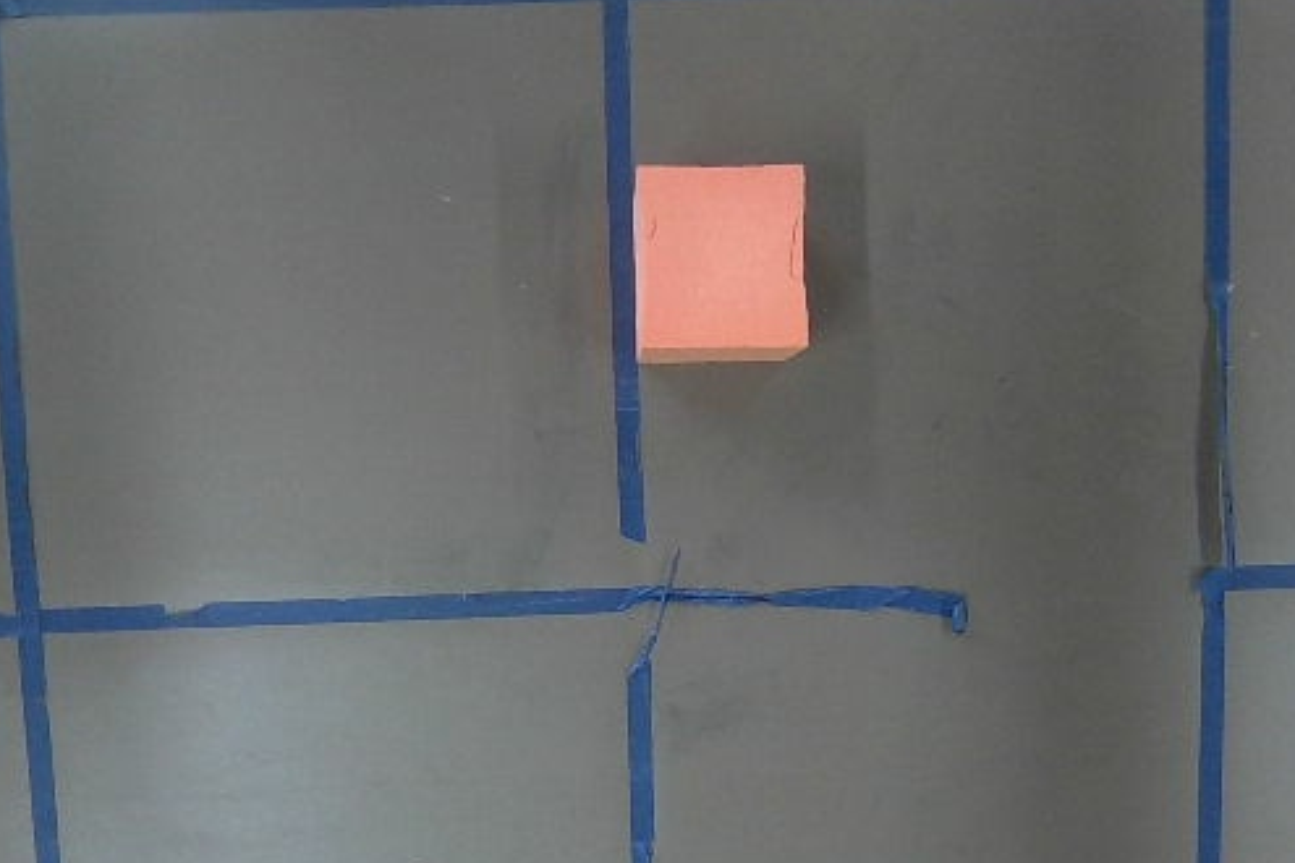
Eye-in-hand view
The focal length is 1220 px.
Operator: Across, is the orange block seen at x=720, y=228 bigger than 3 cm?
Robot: yes
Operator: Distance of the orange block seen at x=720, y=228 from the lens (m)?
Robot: 0.425
